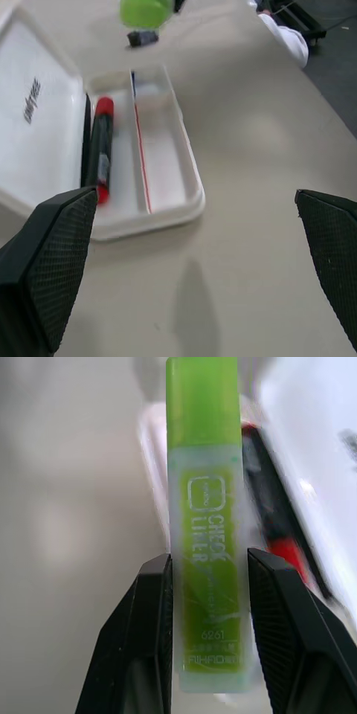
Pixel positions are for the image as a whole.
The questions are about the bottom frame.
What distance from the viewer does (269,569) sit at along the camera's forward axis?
0.248ft

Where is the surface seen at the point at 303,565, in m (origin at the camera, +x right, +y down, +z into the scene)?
(0.080, 0.019, 0.187)

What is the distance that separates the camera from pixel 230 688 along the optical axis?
0.089 m

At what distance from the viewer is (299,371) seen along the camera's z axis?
19.5 centimetres

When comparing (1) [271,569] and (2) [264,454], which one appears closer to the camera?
(1) [271,569]

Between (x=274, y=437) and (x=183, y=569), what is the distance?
0.167m

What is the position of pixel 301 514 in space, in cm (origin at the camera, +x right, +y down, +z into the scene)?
(8.6, -1.5, 20.3)

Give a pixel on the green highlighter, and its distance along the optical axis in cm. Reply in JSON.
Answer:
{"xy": [204, 527], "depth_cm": 8.8}

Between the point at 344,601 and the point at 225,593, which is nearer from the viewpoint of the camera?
the point at 225,593

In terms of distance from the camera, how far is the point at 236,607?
0.087 m

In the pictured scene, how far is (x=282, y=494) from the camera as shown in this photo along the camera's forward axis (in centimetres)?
20.3

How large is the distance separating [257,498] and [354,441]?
0.065 meters

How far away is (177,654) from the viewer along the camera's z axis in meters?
0.091

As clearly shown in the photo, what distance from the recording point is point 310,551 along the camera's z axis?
0.639 feet

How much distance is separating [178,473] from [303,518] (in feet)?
0.465

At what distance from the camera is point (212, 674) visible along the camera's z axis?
3.52 inches

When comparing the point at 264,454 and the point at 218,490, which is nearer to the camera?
the point at 218,490

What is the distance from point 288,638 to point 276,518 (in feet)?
0.469
